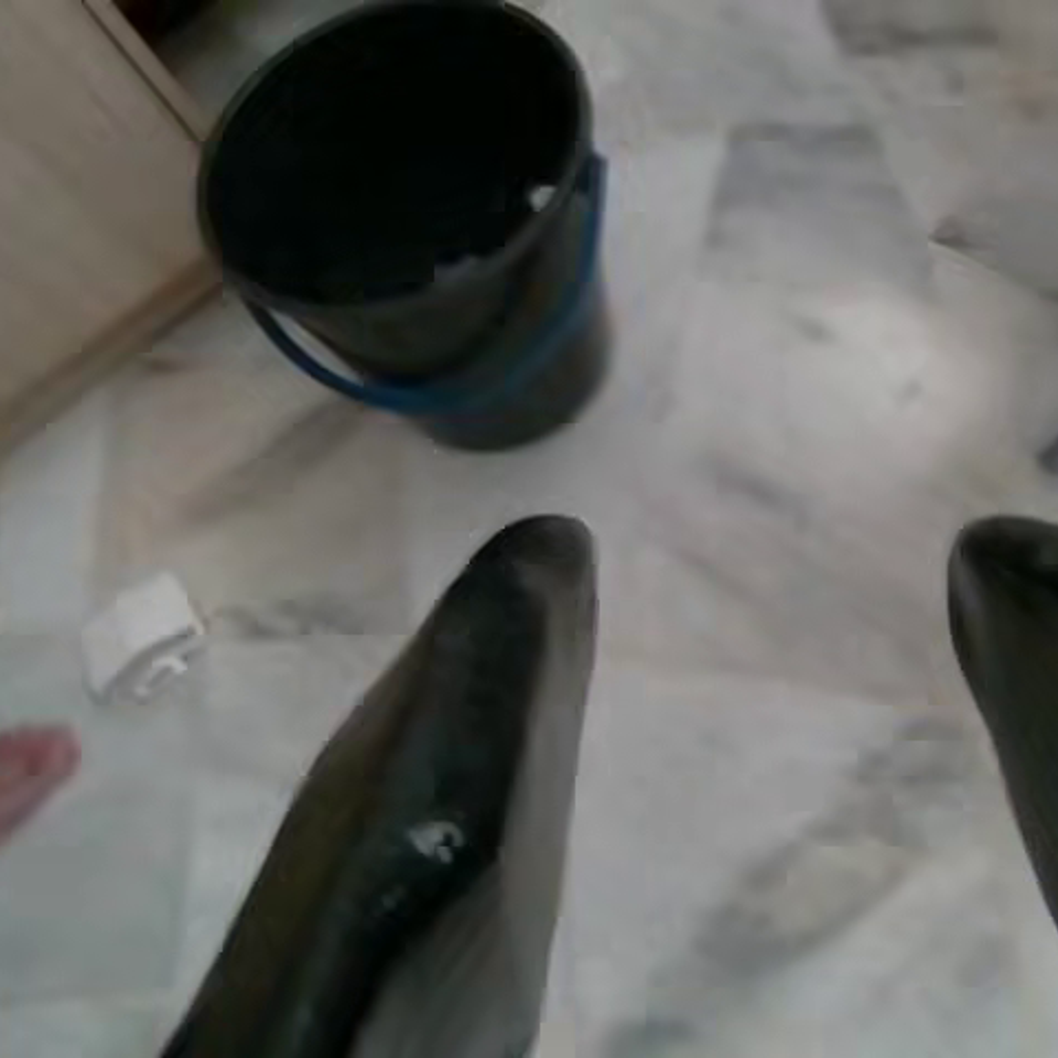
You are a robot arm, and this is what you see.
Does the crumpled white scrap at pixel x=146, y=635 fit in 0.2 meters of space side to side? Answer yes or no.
Yes.

